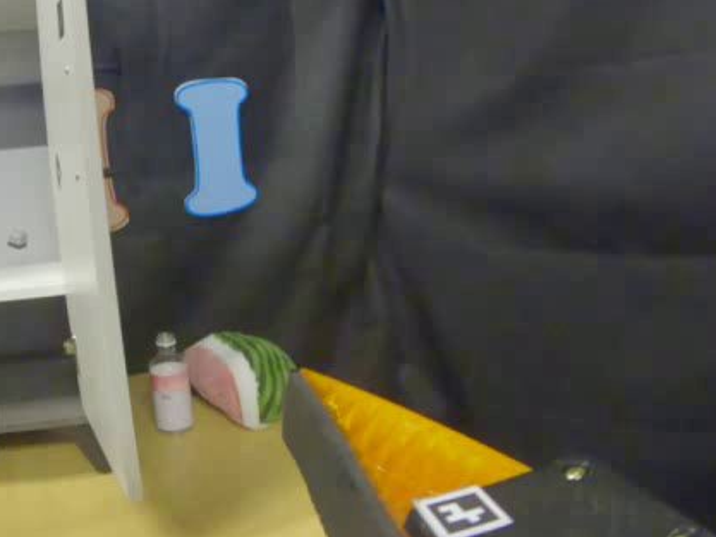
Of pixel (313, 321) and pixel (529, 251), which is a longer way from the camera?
pixel (313, 321)
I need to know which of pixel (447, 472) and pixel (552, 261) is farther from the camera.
pixel (552, 261)
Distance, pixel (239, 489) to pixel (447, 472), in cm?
~68.7 centimeters
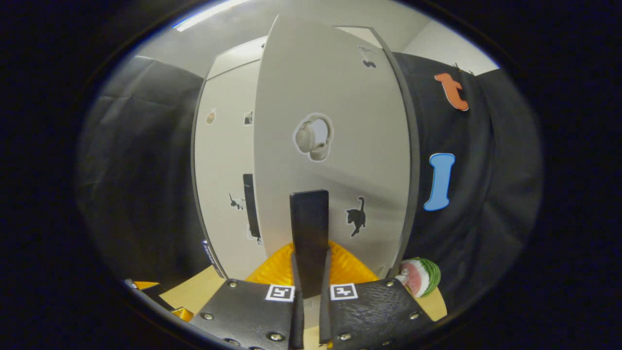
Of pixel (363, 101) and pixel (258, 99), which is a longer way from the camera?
pixel (363, 101)
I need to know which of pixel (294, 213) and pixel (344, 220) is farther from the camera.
pixel (344, 220)
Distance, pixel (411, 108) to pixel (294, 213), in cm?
~22.7 centimeters
